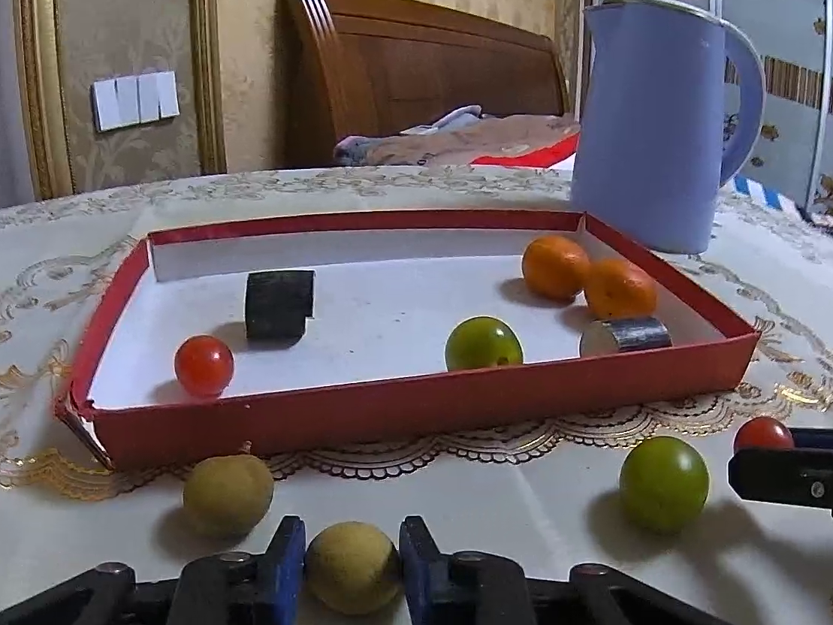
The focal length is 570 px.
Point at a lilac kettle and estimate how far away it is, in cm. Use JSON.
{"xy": [655, 161], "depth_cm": 40.5}
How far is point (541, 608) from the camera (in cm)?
9.4
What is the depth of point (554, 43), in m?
2.274
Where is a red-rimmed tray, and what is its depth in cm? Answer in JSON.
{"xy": [396, 276], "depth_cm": 35.0}
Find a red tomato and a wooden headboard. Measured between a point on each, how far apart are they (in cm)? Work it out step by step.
Red tomato: pixel (204, 365), depth ≈ 23.1 cm
Wooden headboard: pixel (371, 63), depth ≈ 122.4 cm
Difference in the image plane ≈ 81.8 cm
Depth difference = 122.4 - 23.1 = 99.3 cm
Straight-line distance = √(difference in the image plane² + depth difference²) = √(81.8² + 99.3²) = 128.7 cm
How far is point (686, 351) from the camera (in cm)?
22.2
